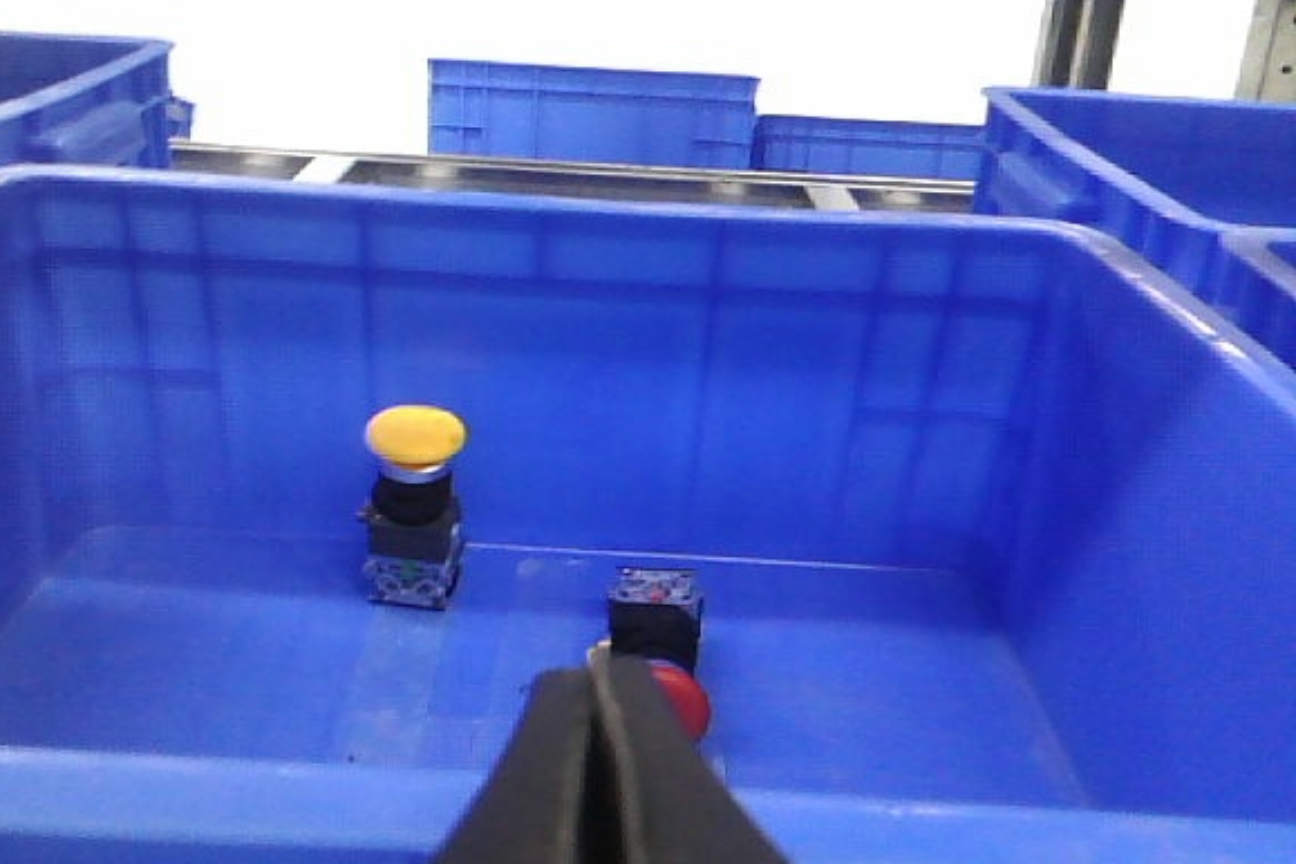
Suppose the photo fades out column by column, beginning on the left. Is the yellow button at [408, 435] gone before the middle of the picture?
A: yes B: no
Answer: A
After a quarter turn to the left, which edge would the yellow button at [408, 435] be closer to, the top or bottom?
A: bottom B: top
Answer: A
